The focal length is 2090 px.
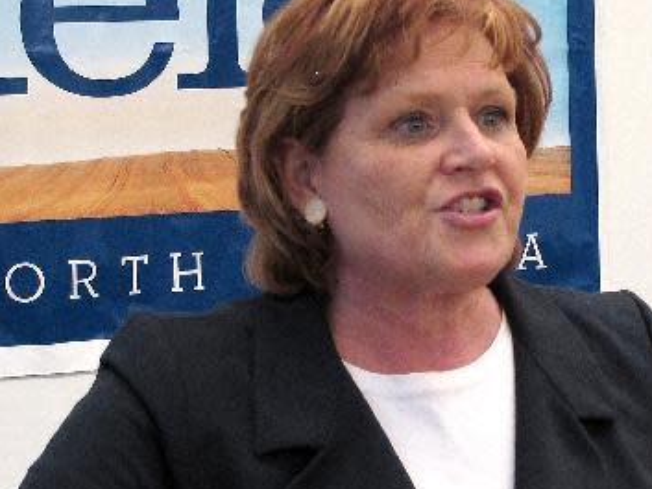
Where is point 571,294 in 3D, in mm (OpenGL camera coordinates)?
(243, -49, -2063)

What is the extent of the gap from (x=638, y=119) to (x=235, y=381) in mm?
1945

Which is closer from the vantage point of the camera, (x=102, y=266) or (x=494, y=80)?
(x=494, y=80)

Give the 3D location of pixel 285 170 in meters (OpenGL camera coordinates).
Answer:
(-0.04, 0.07, -1.96)

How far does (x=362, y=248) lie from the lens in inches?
73.9

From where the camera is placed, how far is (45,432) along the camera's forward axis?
3.37 m

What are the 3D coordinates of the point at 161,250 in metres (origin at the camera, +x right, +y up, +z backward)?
(-0.27, -0.01, -3.43)

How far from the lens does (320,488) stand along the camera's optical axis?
176 centimetres

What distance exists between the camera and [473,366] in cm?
191

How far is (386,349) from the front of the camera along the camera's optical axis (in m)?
1.90

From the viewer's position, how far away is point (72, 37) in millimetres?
3384

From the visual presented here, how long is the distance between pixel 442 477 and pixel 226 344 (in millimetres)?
226

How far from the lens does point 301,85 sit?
1.88 metres

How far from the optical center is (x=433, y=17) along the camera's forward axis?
6.09 feet

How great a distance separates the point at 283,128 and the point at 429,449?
0.32 m

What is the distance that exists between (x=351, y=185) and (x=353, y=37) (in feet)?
0.43

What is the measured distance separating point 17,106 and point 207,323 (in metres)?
1.54

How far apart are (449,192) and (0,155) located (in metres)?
1.65

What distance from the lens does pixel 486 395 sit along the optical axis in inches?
74.4

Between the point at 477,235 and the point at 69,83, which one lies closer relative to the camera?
the point at 477,235

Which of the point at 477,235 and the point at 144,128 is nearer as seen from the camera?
the point at 477,235
